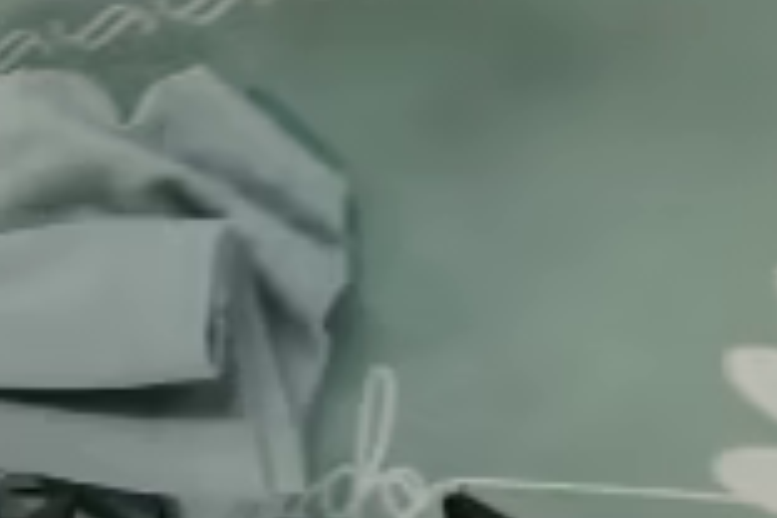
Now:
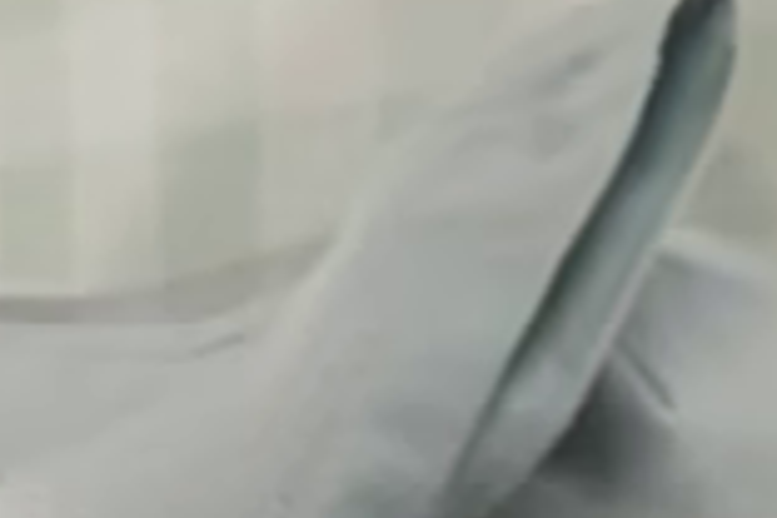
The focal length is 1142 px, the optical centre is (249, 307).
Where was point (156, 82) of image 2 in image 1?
out of view
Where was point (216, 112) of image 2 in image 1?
out of view
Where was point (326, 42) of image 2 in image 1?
out of view
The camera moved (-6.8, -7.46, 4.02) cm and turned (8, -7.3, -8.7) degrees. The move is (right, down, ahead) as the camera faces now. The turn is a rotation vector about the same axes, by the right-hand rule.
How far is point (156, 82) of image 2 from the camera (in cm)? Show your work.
Match in image 1: out of view, so can't triangulate
Depth by eye ≈ 33.5 cm
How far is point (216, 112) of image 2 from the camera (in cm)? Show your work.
Match in image 1: out of view, so can't triangulate
Depth by eye ≈ 31.9 cm
